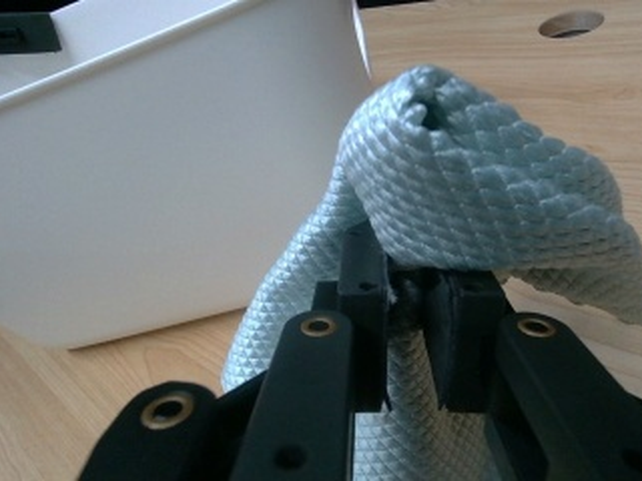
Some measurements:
1. The bin near column 125, row 189 — depth (cm)? No need to be exact. Spell it out.
twenty centimetres
2. Check: the pale blue waffle-weave cloth near column 480, row 189 nearer than 4 centimetres to camera?
no
3. The point at column 454, row 71 farther than the point at column 442, row 211 by (cm)? No need to be exact. Spell it out.
twenty-eight centimetres
4. I want to know how far the point at column 534, row 165 is from the camera. [cm] No need to be exact. Spell it out.
eight centimetres
5. Between the point at column 237, row 59 and the point at column 71, row 365, what's closest to the camera?
the point at column 237, row 59
6. What's the distance to the point at column 564, row 21 from the camera position (cm)? No need to be exact. Spell it out.
thirty-five centimetres
7. Checking: how far is the pale blue waffle-weave cloth near column 480, row 189 from the bin near column 125, row 189 (cm)? No need to be exact. Spell it out.
sixteen centimetres
